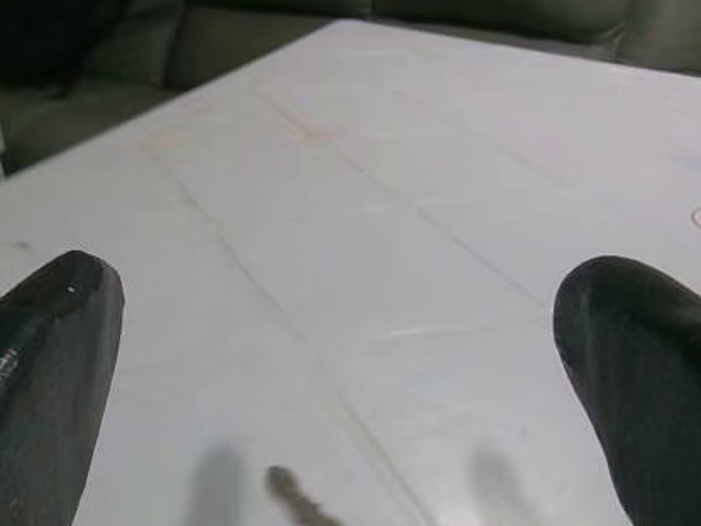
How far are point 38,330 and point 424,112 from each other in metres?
0.49

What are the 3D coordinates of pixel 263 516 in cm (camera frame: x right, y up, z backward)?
(-2.4, -6.9, -18.9)

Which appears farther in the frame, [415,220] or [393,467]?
[415,220]

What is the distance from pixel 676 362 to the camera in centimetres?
7.8

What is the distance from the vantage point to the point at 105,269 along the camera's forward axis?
0.10 meters

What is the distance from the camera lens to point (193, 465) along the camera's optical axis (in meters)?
0.20

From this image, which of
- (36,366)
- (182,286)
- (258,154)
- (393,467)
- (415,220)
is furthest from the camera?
(258,154)

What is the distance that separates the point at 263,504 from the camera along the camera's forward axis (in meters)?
0.19

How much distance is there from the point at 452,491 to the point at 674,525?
0.425ft

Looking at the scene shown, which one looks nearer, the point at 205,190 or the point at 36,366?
the point at 36,366

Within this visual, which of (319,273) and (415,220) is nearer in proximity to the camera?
(319,273)

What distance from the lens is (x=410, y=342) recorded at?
26.8 centimetres

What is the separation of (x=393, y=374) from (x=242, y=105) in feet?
1.06

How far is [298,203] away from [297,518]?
206mm

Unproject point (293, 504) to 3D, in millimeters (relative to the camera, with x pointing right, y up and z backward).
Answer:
(-16, -67, -194)

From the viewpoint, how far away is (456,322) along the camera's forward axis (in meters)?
0.28

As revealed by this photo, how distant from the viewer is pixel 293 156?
429 millimetres

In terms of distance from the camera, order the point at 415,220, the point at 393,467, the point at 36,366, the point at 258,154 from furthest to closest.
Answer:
1. the point at 258,154
2. the point at 415,220
3. the point at 393,467
4. the point at 36,366

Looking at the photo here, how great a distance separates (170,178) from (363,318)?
0.17 metres

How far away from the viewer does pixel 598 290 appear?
9.7 centimetres

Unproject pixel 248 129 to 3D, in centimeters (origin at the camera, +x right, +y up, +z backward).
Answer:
(-7.1, 9.2, -46.7)

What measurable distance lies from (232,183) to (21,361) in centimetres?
32.3

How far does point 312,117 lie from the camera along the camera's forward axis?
50.1 cm
